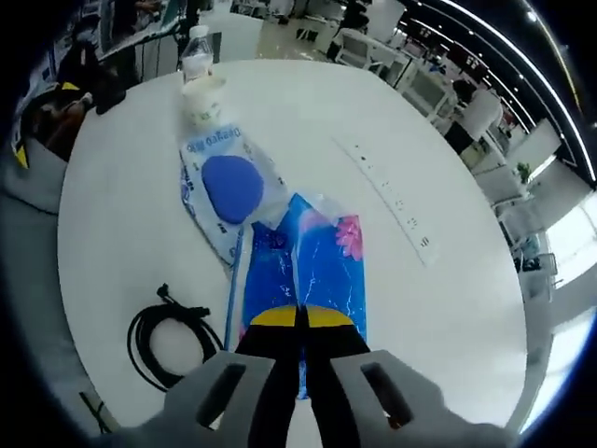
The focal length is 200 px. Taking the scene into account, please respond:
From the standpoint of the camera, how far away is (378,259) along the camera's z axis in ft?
0.898

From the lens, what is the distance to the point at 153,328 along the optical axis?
0.151m

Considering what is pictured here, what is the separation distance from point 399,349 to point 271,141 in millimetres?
395

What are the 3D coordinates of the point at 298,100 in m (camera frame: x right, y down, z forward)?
(-0.009, -0.286, 0.408)

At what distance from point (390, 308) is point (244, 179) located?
274 mm

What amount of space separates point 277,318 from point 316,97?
509 mm

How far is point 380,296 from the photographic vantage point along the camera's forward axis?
0.249 meters

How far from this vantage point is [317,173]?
0.315 meters

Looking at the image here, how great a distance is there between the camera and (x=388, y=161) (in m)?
0.390

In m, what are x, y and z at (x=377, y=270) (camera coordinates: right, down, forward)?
(0.110, 0.072, 0.266)

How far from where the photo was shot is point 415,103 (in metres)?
1.601

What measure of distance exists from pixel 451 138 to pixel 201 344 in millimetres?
2789

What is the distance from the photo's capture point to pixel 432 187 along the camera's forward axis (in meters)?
0.407

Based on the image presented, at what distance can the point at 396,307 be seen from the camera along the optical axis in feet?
0.810

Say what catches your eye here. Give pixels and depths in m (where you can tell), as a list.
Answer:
- socket strip (392, 201): 0.337 m
- coiled black cable (173, 336)
- paper cup (203, 98): 0.225 m
- blue disc (229, 187): 0.246 m
- plastic bottle (196, 51)
- blue packet (312, 266)

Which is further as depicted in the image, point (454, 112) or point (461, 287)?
point (454, 112)

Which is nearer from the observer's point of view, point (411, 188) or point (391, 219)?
point (391, 219)

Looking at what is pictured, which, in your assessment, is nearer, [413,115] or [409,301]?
[409,301]
